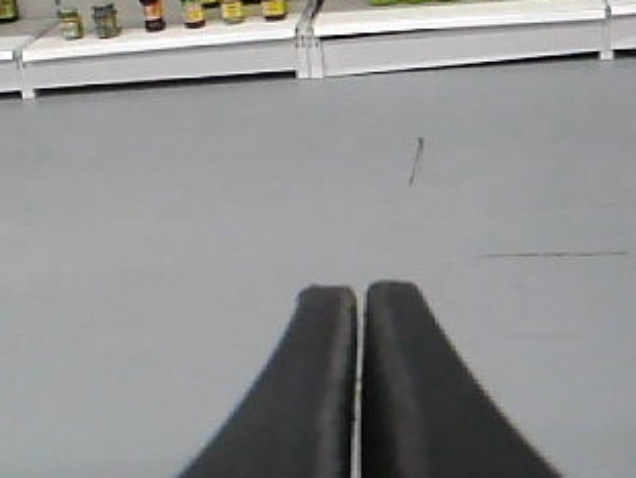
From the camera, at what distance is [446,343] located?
10.2 centimetres

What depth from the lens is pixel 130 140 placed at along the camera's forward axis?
281.7 cm

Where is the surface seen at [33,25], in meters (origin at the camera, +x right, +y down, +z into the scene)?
(-0.982, -0.736, 3.488)

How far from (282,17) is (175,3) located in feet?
1.385

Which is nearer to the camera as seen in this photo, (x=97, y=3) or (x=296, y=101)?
(x=296, y=101)

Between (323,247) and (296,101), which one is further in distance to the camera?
(296,101)

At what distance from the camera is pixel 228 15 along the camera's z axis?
3201mm

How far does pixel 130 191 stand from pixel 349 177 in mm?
540

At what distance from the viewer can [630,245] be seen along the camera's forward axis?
2.003m

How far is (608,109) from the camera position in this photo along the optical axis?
2.636 metres

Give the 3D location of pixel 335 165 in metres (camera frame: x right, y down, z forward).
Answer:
(0.042, -0.182, 2.519)

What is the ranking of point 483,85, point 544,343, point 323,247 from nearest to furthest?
point 544,343 → point 323,247 → point 483,85

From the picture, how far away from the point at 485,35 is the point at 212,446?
3.019 meters

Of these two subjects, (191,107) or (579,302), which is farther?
(191,107)

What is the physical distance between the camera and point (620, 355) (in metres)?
1.698

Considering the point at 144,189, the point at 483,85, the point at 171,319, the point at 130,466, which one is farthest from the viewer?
the point at 483,85

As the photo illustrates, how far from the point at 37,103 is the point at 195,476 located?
10.685 feet

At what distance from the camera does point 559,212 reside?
7.078ft

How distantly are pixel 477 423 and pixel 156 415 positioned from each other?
1.666m

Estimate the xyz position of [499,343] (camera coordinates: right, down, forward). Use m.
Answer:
(0.310, 0.178, 1.768)

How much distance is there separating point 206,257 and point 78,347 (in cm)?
35.5

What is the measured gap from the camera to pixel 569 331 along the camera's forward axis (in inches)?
69.83

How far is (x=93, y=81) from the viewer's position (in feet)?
10.560
